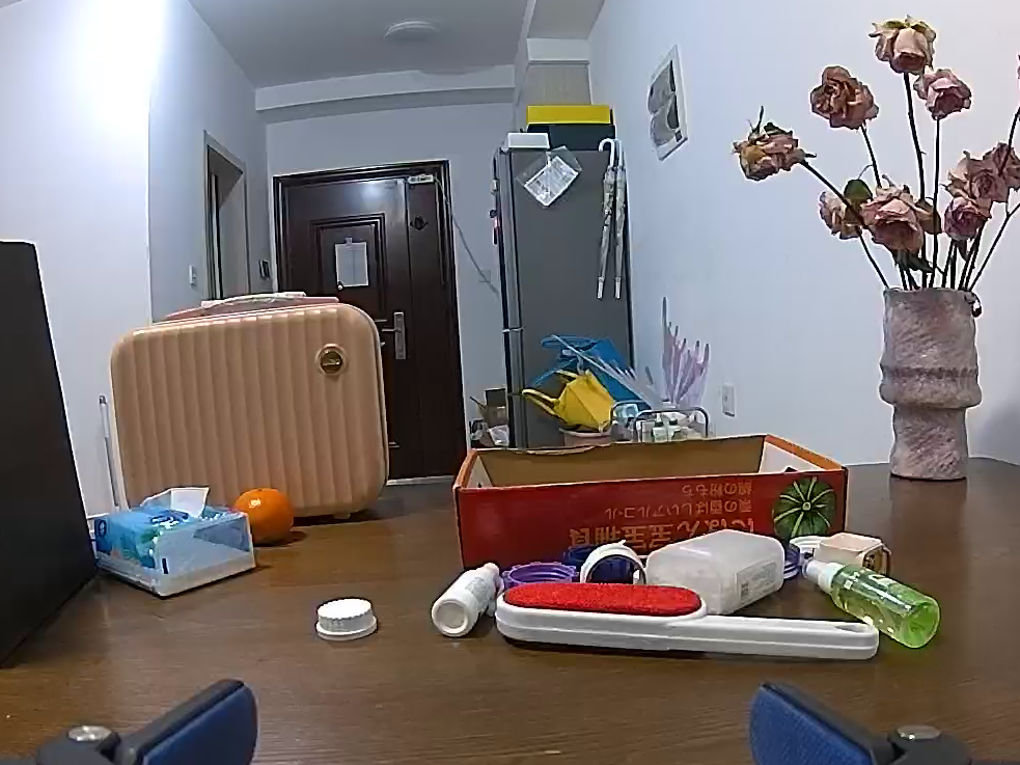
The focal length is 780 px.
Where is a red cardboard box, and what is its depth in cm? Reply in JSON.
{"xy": [651, 504], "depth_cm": 60.5}
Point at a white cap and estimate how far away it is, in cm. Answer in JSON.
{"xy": [347, 619], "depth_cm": 49.6}
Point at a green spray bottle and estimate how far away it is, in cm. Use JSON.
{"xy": [879, 598], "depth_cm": 43.4}
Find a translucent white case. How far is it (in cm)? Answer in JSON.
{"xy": [718, 569], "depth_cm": 48.3}
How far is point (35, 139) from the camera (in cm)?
254.2
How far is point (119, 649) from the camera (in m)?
0.483
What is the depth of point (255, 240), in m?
4.423
